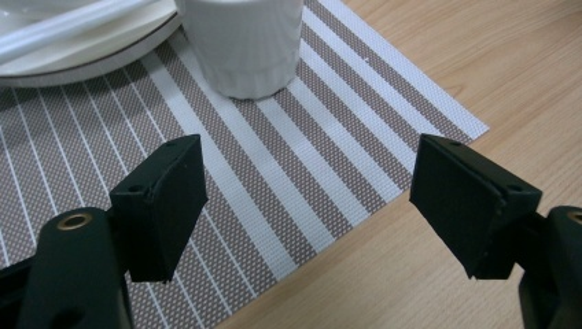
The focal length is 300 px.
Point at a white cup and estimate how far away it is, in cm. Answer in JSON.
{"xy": [243, 32], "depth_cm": 13.7}
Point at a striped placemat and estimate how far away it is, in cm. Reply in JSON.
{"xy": [309, 150], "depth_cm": 17.0}
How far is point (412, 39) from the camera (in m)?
0.211
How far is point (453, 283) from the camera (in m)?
0.139
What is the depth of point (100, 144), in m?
0.169
